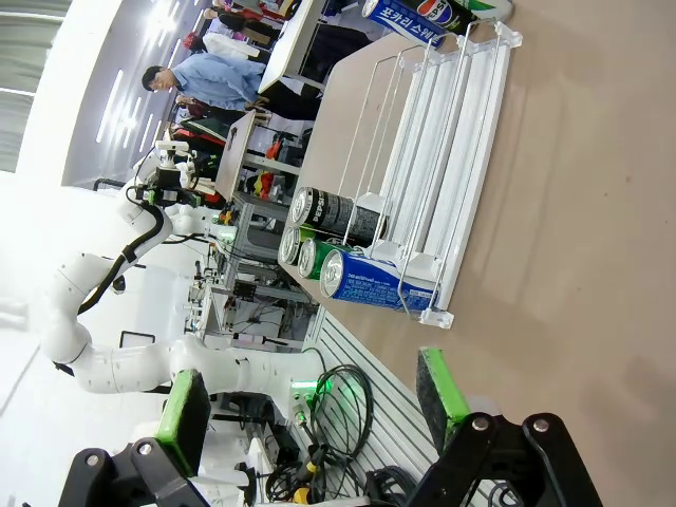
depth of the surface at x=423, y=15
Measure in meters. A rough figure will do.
0.46 m
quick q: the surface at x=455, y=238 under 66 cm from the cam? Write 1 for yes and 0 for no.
1
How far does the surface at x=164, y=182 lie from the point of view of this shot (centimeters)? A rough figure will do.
78 cm
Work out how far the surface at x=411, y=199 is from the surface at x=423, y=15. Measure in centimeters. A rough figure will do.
28 cm
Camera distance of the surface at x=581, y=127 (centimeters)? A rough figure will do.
31 cm
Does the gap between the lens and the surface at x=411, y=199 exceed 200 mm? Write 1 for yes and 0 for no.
1
